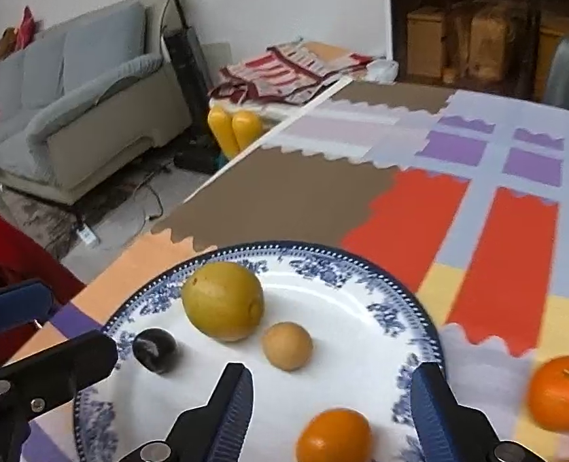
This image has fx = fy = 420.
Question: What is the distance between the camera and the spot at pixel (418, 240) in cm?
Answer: 30.6 cm

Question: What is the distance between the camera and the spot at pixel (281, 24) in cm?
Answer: 164.7 cm

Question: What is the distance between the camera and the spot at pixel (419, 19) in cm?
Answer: 112.7 cm

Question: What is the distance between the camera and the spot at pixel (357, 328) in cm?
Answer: 24.3 cm

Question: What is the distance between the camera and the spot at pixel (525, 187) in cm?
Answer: 34.0 cm

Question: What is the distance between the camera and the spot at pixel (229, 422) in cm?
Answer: 9.3 cm

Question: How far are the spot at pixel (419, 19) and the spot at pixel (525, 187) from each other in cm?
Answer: 101.6 cm

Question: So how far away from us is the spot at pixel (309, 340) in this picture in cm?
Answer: 22.8 cm

